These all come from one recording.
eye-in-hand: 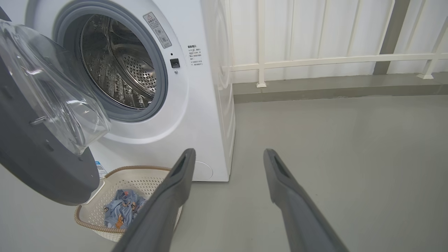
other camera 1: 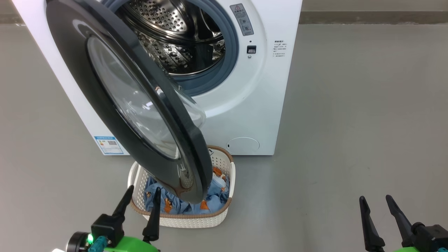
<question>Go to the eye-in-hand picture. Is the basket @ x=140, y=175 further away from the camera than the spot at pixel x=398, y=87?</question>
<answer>no</answer>
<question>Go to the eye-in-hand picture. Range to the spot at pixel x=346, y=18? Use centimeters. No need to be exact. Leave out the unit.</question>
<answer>100</answer>
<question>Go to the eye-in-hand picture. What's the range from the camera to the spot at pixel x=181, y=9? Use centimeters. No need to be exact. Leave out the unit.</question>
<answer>35</answer>
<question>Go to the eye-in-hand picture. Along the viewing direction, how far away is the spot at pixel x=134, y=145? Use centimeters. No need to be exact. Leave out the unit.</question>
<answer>58</answer>
